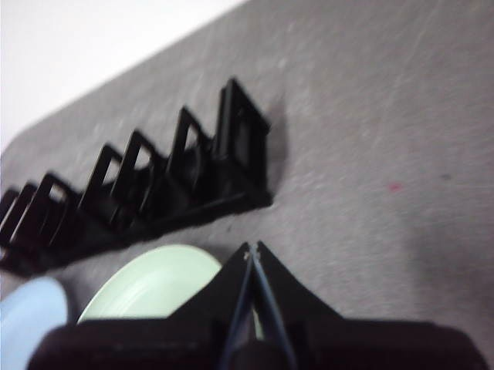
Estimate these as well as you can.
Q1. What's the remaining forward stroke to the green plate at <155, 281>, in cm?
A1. 17.6

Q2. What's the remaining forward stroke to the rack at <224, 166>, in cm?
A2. 16.7

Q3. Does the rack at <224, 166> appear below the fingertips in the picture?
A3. no

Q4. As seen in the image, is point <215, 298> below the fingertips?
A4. yes

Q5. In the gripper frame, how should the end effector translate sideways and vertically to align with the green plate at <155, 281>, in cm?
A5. 9.7 to the left and 14.6 down

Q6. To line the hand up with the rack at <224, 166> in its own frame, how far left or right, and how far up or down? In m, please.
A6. 0.024 to the left and 0.021 down

